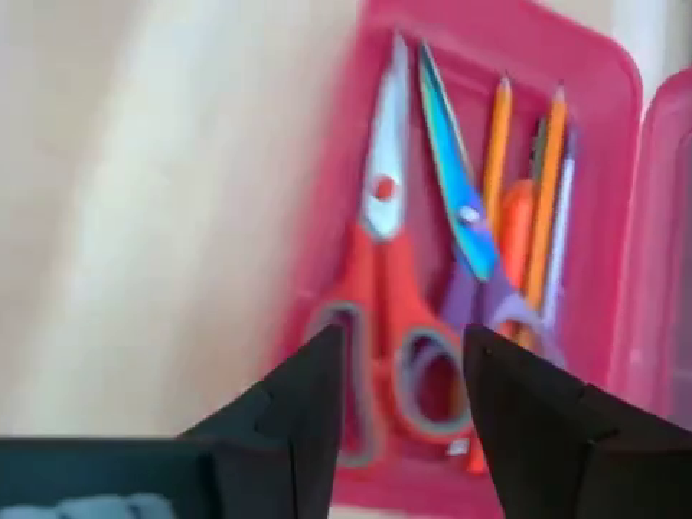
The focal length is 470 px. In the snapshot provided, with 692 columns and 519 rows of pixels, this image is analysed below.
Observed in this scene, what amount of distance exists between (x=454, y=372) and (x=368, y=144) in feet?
0.345

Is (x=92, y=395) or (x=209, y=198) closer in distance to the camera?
(x=92, y=395)

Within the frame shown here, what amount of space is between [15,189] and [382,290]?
0.460 feet

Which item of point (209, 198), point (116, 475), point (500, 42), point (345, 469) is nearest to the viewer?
point (116, 475)

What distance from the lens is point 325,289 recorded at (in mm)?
193

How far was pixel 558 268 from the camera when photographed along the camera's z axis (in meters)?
0.218

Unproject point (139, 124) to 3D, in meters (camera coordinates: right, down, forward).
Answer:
(-0.081, -0.053, 0.184)

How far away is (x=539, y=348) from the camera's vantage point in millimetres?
198

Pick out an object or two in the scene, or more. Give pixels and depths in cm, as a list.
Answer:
- red-handled scissors (381, 304): 18.8 cm
- purple-handled scissors (472, 251): 20.3 cm

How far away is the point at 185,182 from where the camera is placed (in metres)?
0.186

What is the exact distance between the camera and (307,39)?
0.688ft

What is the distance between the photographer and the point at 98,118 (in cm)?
18.0

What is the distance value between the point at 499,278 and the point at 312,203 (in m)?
0.087

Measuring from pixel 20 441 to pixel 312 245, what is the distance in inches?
6.42

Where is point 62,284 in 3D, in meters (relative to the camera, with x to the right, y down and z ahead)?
(-0.102, 0.009, 0.169)

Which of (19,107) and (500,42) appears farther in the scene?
(500,42)

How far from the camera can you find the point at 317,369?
0.263 ft

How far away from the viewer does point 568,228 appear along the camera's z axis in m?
0.225
